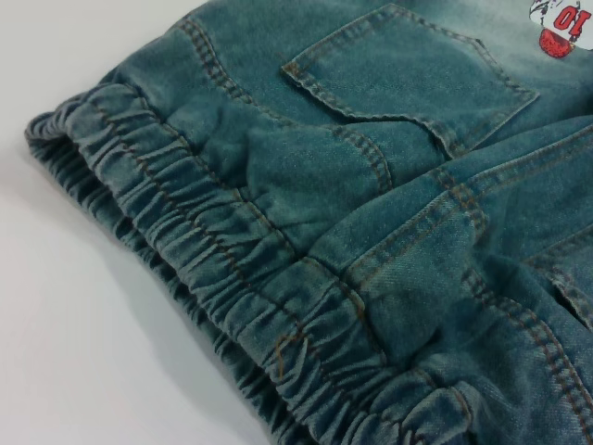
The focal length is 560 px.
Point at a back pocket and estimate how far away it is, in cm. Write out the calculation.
Position in the image: (392, 65)
Opposite edges: (321, 40), (507, 119)
Span in pixels = sqrt((507 - 321)^2 + (119 - 40)^2) = 202 px
True span: about 11.3 cm
Depth = focal length * true span / span in pixels = 560 * 11.3 / 202 = 31.3 cm
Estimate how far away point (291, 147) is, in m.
0.252
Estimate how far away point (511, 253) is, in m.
0.260
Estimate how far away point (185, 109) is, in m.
0.257
